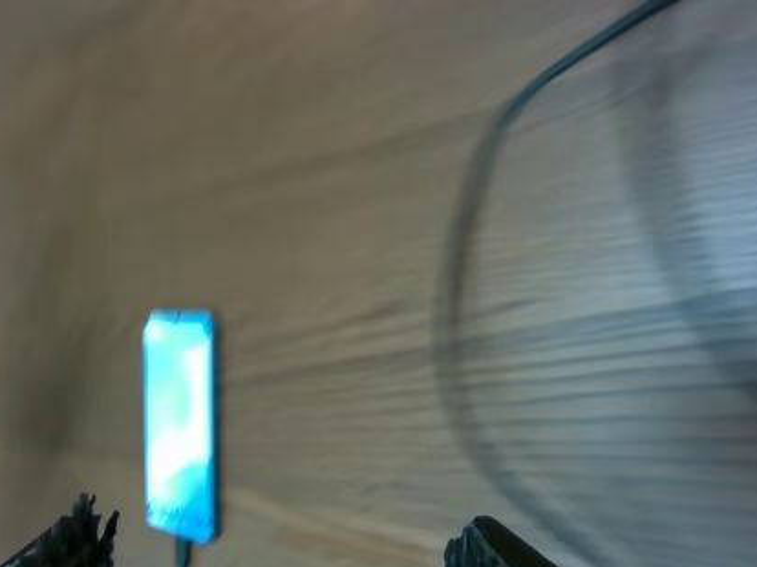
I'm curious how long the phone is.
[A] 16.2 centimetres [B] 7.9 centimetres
A
